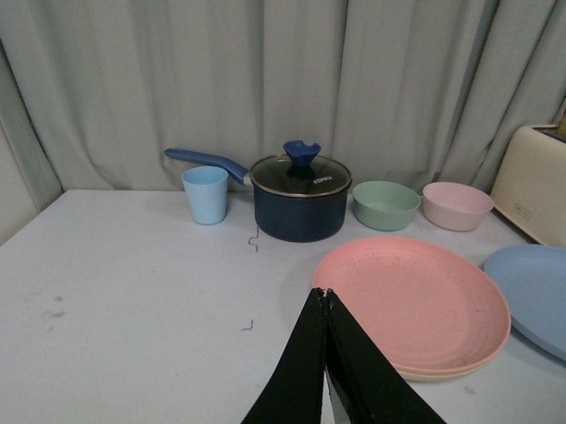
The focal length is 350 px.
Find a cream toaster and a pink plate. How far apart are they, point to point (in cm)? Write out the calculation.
Cream toaster: pixel (529, 190), depth ≈ 59.0 cm
Pink plate: pixel (429, 308), depth ≈ 43.6 cm
Difference across the image ≈ 28.3 cm
Depth difference = 59.0 − 43.6 = 15.4 cm
Distance = √(difference across the image² + depth difference²) = √(28.3² + 15.4²) = 32.2 cm
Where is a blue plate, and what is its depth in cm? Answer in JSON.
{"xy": [529, 271], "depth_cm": 51.7}
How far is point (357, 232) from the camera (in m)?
0.60
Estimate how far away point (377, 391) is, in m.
0.06
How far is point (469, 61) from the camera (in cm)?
57.5
